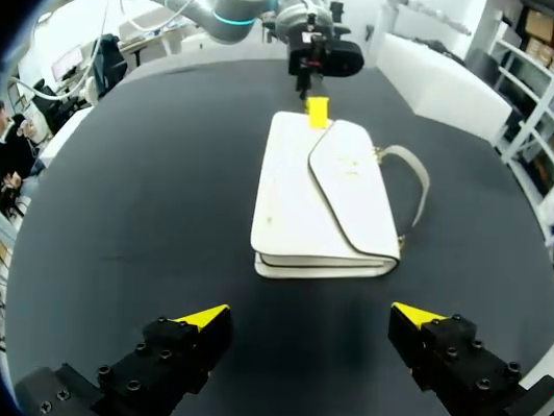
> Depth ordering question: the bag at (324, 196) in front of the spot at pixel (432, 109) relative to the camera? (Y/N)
Y
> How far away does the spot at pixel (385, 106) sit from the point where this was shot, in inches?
17 in
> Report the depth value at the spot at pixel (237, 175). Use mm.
288 mm
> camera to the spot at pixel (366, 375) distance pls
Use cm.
15 cm
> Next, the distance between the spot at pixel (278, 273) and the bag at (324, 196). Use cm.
9 cm
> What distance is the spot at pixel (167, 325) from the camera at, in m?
0.07 m
